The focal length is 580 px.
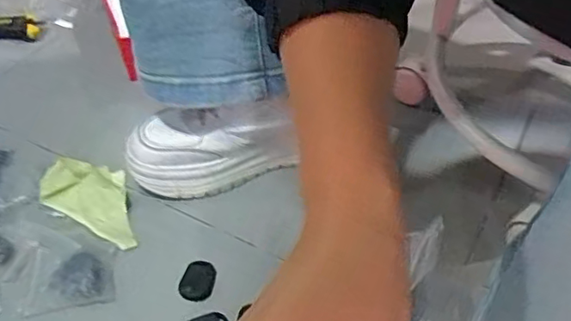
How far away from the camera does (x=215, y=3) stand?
46.7 centimetres

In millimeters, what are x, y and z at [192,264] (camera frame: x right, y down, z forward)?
(-85, 94, 520)

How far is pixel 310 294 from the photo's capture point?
0.213m

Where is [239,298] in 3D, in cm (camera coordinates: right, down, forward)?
(-4.0, 11.9, 49.8)

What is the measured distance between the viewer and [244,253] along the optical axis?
53.0 cm

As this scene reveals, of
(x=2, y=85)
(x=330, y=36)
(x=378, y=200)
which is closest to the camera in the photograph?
(x=378, y=200)

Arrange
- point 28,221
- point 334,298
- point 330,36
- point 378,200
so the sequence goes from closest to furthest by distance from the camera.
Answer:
point 334,298 < point 378,200 < point 330,36 < point 28,221

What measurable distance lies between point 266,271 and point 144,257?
11.5 cm

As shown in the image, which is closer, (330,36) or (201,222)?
(330,36)

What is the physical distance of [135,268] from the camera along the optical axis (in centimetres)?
52.2

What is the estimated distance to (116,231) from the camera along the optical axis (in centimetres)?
54.8

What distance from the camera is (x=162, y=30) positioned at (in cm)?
47.5

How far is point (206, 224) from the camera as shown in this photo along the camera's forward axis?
55.6cm

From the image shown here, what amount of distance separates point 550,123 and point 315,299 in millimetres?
495

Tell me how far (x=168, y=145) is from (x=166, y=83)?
6.9 centimetres

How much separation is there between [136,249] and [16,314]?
0.373ft

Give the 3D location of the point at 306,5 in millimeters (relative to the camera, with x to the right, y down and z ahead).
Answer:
(10, -72, 270)

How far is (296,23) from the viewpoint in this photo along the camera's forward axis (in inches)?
10.71

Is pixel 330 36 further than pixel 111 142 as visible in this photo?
No

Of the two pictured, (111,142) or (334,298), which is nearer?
(334,298)

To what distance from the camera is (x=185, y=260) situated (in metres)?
0.527

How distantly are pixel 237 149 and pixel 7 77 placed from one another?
36.4 centimetres

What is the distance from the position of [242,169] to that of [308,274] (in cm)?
35.9
